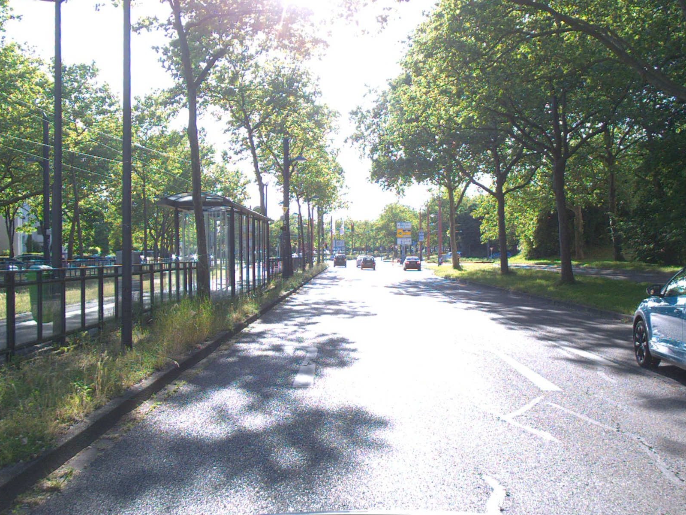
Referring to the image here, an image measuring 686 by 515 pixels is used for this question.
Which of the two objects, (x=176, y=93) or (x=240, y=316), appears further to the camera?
(x=176, y=93)

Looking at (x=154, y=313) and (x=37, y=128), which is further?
(x=37, y=128)

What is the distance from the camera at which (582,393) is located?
7854 millimetres

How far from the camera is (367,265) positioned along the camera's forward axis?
7759cm

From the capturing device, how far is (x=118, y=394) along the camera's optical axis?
6726 mm

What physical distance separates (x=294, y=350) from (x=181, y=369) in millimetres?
2688

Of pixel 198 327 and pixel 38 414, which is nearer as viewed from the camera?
pixel 38 414

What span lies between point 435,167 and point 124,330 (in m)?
45.5

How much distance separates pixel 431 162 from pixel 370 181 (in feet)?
20.3

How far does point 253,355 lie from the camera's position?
10.4 metres

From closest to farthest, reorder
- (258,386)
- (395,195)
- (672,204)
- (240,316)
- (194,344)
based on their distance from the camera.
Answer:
(258,386), (194,344), (240,316), (672,204), (395,195)

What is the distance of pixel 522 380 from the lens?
857cm

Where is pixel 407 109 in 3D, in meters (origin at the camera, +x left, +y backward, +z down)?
(-2.92, -30.98, -6.32)

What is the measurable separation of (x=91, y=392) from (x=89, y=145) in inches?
1402

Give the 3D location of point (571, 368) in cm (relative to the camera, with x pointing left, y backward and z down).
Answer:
(-318, -961, 147)

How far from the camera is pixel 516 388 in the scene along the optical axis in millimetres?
8091

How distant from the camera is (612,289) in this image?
23.2 m

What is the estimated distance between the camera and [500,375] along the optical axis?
8.83 m

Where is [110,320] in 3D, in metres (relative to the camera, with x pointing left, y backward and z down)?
(3.60, -10.78, 0.93)

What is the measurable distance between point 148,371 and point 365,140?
176ft

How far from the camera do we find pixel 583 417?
261 inches

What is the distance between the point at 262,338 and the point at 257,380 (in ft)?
14.2

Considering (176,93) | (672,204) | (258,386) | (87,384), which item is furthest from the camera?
(672,204)
